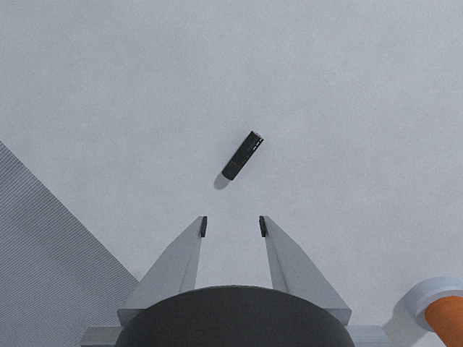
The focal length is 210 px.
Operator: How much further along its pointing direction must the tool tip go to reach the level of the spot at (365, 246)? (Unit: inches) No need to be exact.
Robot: 4
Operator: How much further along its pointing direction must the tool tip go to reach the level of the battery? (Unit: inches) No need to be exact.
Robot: 5
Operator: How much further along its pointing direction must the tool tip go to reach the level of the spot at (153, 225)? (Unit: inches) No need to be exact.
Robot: 5
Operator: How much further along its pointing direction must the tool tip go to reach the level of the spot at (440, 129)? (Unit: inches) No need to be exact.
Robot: 5
